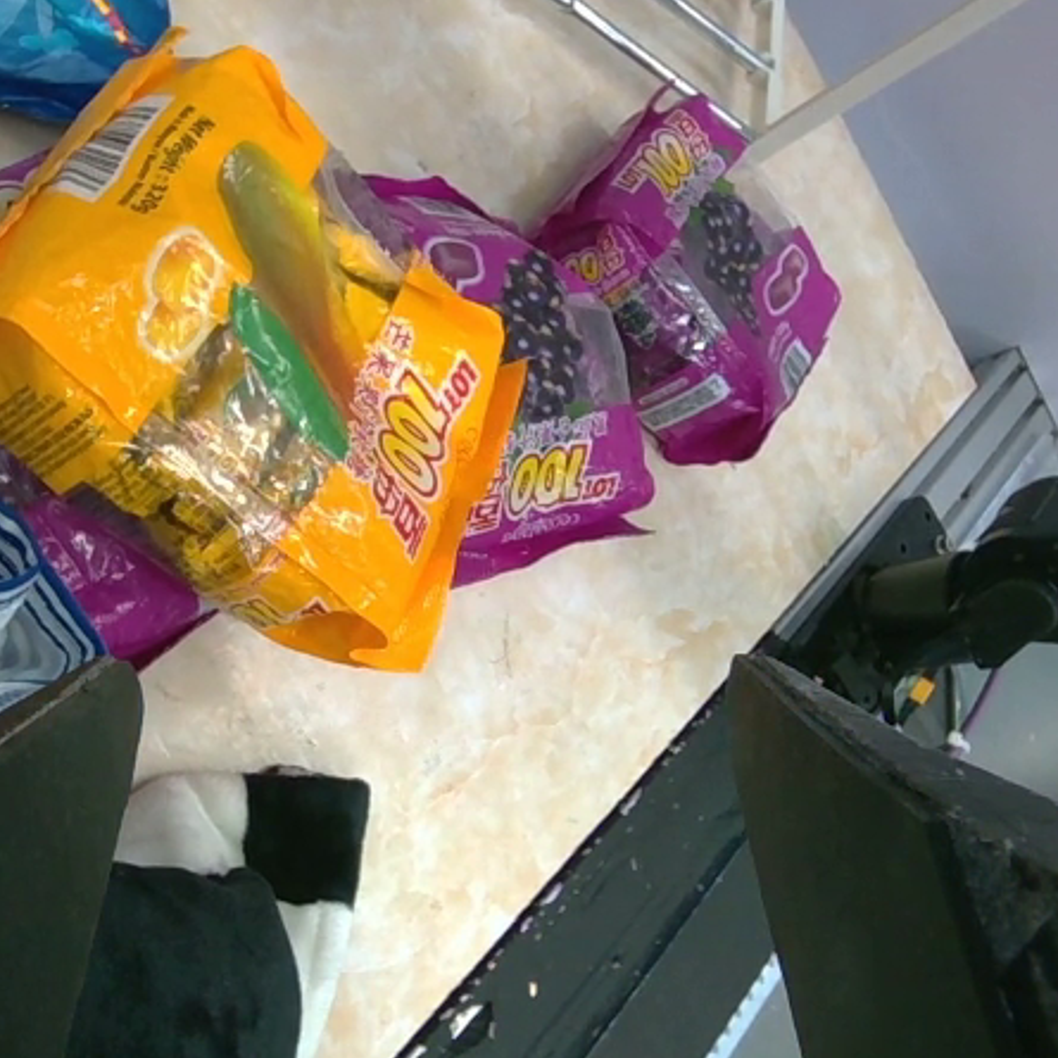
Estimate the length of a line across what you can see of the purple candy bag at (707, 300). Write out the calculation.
Physical span: about 15.2 cm
Edge pixels: (611, 144), (777, 414)
Apparent span = sqrt((777 - 611)^2 + (414 - 144)^2) = 317 px
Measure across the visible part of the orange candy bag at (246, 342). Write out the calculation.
Physical span: about 16.2 cm
Edge pixels: (34, 176), (466, 514)
Apparent span = sqrt((466 - 34)^2 + (514 - 176)^2) = 549 px
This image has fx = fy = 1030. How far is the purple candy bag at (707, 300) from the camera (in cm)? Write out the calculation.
Distance from the camera = focal length * physical span / apparent span = 1030 * 15.2 / 317 = 49.4 cm
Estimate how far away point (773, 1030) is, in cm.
50.5
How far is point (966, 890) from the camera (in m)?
0.082
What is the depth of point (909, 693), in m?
0.621
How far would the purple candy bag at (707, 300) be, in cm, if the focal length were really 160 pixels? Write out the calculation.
Distance from the camera = focal length * physical span / apparent span = 160 * 15.2 / 317 = 7.7 cm
